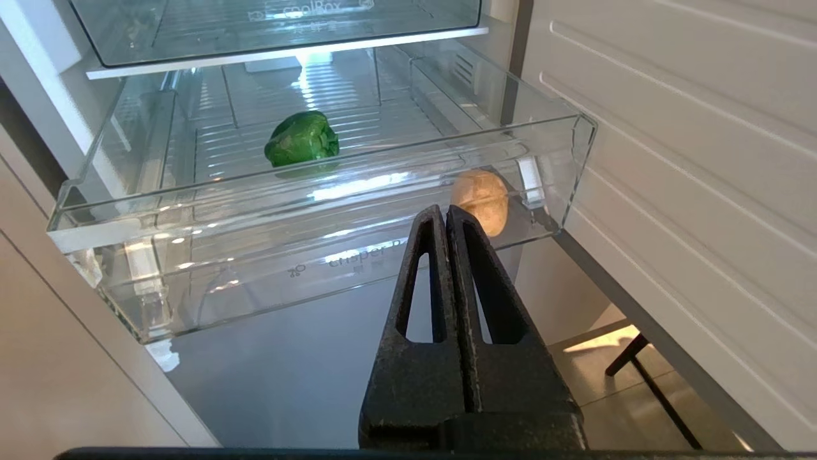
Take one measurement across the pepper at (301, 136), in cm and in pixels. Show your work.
True size ~ 8.5 cm
Endpoints: (266, 143), (334, 131)
Size in the image = sqrt((334 - 266)**2 + (143 - 131)**2) = 69 px
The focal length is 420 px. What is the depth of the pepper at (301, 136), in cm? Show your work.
Distance = focal length * true size / size in the image = 420 * 8.5 / 69 = 51.7 cm
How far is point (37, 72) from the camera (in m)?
0.408
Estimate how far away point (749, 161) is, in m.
0.293
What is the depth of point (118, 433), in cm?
81.7
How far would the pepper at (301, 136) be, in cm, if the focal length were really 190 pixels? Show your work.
Distance = focal length * true size / size in the image = 190 * 8.5 / 69 = 23.4 cm
